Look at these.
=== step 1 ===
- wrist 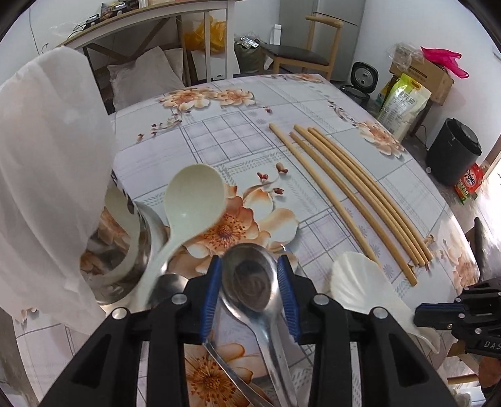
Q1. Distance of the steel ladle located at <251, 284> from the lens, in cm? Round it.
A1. 12 cm

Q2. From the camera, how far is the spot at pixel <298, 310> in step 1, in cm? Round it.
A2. 7 cm

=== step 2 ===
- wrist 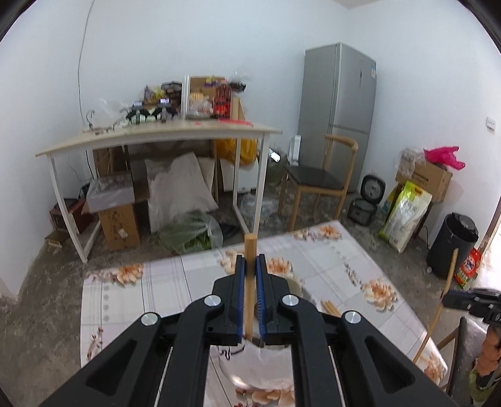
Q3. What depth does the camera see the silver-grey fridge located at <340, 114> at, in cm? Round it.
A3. 164 cm

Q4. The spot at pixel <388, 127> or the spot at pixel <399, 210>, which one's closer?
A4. the spot at pixel <399, 210>

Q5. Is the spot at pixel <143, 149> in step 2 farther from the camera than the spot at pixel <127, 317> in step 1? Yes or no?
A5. yes

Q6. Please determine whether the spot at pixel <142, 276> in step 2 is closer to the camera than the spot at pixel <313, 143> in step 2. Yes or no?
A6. yes

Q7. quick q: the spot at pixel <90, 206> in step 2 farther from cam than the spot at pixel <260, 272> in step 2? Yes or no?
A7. yes

